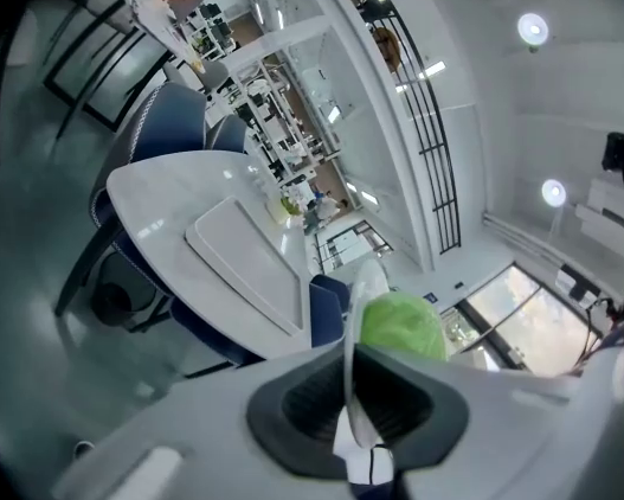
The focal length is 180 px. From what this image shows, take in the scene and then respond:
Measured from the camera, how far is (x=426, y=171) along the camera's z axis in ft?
9.849

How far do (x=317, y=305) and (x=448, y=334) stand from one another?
373.4 cm

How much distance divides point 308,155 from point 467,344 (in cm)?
461.5

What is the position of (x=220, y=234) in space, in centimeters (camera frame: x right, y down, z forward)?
(-22.2, -4.0, 42.4)

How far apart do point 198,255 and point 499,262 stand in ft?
17.448

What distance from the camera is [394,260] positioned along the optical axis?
4.753m

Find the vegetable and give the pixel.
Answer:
(401, 322)

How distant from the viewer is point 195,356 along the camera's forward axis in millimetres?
975

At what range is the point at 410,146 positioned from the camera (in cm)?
257.8

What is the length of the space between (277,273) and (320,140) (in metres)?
2.938

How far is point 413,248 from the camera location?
3997mm

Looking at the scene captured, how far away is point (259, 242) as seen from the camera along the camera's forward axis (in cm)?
59.3

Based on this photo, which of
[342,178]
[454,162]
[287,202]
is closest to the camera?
[287,202]

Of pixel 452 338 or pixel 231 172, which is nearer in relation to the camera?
pixel 231 172

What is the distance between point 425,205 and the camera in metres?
3.099

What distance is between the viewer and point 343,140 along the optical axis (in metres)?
4.481

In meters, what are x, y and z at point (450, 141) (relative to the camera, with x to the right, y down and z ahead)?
(2.760, -2.339, 2.715)

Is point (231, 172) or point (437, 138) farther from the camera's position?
point (437, 138)
